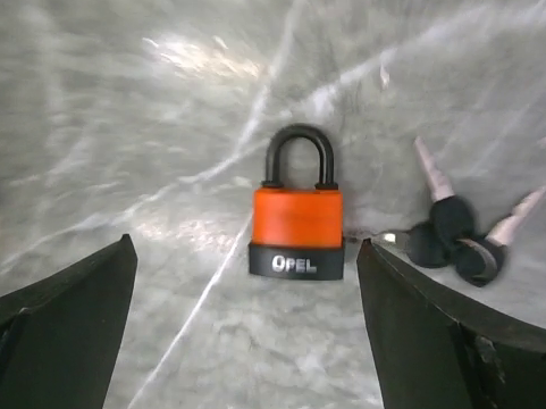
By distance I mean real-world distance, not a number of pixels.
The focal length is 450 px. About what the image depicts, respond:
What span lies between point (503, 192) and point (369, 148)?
65 millimetres

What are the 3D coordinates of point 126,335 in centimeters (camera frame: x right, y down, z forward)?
(-8.7, 7.8, 26.3)

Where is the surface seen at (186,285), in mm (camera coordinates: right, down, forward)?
(-48, 45, 248)

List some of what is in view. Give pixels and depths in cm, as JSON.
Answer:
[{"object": "orange padlock", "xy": [297, 224], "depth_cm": 20.6}]

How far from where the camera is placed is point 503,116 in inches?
7.89

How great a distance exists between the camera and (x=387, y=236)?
0.222 m

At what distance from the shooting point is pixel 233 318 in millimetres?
249

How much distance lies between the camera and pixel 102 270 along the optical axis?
4.70 inches

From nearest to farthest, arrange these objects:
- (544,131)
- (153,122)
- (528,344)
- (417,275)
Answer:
(528,344)
(417,275)
(544,131)
(153,122)

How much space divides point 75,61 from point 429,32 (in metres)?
0.175

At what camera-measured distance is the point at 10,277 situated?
0.268 meters

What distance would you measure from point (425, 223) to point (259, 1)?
0.429 feet

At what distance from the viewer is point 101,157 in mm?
238

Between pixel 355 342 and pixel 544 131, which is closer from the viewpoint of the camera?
pixel 544 131

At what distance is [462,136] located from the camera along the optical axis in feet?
0.674

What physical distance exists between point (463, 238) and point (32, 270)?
241mm

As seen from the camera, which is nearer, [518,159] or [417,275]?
[417,275]

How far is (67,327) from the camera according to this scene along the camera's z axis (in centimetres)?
9.8
